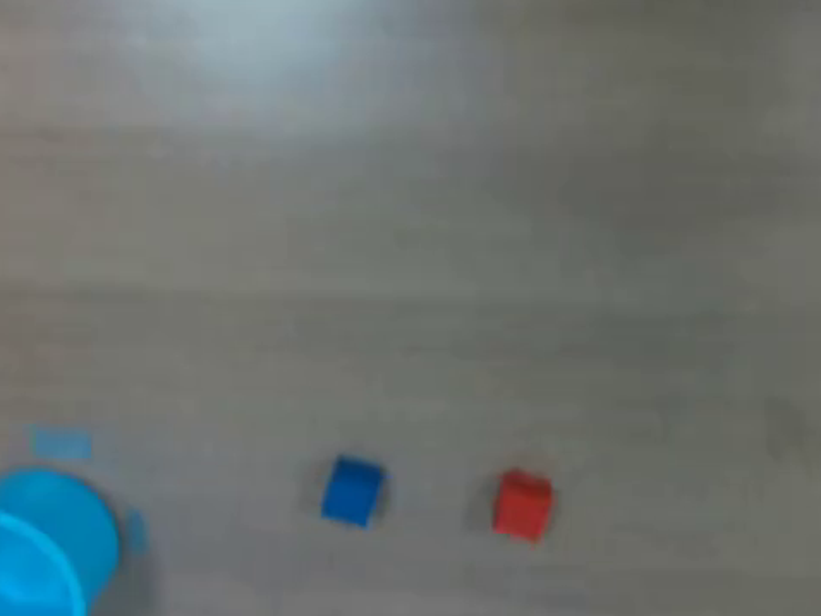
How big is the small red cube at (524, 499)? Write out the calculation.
Physical span: about 3.2 cm
Opposite edges: (515, 536), (530, 476)
Apparent span = sqrt((530 - 515)^2 + (536 - 476)^2) = 62 px
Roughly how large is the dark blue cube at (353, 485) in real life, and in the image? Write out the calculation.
Physical span: about 3.3 cm
Opposite edges: (344, 520), (361, 461)
Apparent span = sqrt((361 - 344)^2 + (520 - 461)^2) = 61 px
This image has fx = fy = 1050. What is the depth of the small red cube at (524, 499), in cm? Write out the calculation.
Depth = focal length * physical span / apparent span = 1050 * 3.2 / 62 = 54.2 cm
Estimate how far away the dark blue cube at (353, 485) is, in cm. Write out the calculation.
Depth = focal length * physical span / apparent span = 1050 * 3.3 / 61 = 56.8 cm
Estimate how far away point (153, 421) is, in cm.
55.6
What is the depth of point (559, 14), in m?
0.482
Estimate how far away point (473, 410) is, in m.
0.542
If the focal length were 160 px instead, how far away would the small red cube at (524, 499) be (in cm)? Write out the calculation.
Depth = focal length * physical span / apparent span = 160 * 3.2 / 62 = 8.3 cm
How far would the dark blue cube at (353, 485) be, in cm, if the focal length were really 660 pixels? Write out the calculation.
Depth = focal length * physical span / apparent span = 660 * 3.3 / 61 = 35.7 cm
